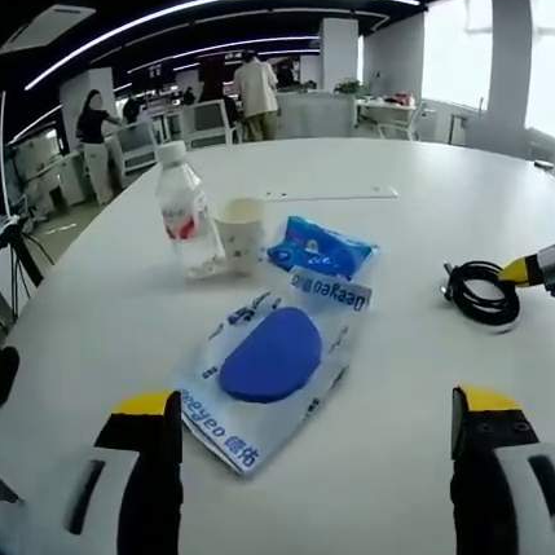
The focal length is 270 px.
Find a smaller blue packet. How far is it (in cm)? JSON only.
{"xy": [309, 246], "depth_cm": 36.9}
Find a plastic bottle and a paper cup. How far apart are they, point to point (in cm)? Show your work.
Plastic bottle: at (188, 223), depth ≈ 28.7 cm
Paper cup: at (239, 217), depth ≈ 31.3 cm
Difference across the image ≈ 5.7 cm
Depth difference = 31.3 − 28.7 = 2.6 cm
Distance = √(difference across the image² + depth difference²) = √(5.7² + 2.6²) = 6.3 cm
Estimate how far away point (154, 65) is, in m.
2.169
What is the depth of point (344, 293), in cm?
28.5
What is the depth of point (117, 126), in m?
2.170
